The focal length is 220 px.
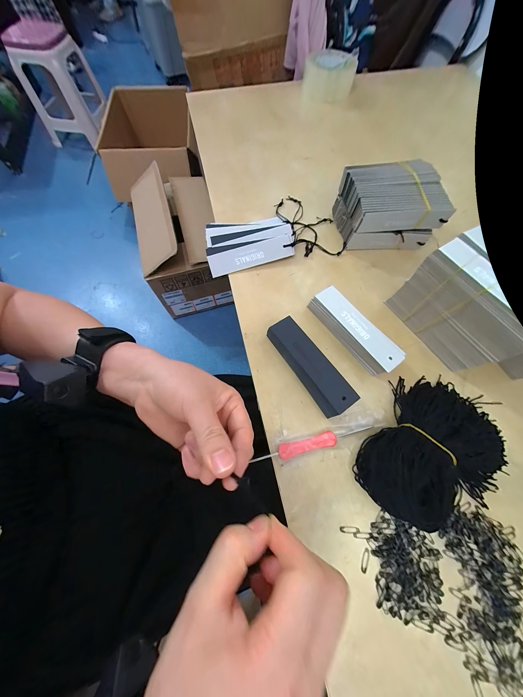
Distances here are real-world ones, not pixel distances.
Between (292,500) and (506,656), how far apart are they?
212mm

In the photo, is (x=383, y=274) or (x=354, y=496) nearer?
(x=354, y=496)

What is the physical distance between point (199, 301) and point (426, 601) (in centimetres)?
107.2

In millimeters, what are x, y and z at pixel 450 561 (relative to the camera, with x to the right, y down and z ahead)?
(182, 205, 213)

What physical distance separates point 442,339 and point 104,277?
156.9cm

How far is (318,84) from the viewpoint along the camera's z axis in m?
0.49

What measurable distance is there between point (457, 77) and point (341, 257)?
71.6 cm

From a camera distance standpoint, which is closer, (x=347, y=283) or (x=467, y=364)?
(x=467, y=364)

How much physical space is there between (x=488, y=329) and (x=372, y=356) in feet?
0.36

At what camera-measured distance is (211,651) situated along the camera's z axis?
109 mm

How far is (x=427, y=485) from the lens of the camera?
0.642ft

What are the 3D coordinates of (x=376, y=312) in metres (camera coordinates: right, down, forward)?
(0.169, -0.053, 0.326)

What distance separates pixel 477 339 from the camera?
240mm

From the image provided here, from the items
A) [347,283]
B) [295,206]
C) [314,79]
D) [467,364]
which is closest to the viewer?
[467,364]

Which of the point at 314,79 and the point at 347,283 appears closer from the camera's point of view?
the point at 347,283

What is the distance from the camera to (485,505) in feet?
0.76

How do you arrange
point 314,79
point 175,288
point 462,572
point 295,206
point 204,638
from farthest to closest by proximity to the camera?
point 175,288
point 314,79
point 295,206
point 462,572
point 204,638

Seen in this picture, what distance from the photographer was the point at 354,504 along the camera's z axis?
0.23 meters

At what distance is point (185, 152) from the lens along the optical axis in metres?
1.11

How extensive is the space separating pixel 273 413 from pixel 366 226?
0.966ft

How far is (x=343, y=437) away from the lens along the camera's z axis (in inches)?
9.78

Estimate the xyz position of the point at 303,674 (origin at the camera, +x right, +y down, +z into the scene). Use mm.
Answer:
(19, 149, 101)

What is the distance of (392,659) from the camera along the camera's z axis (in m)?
0.18
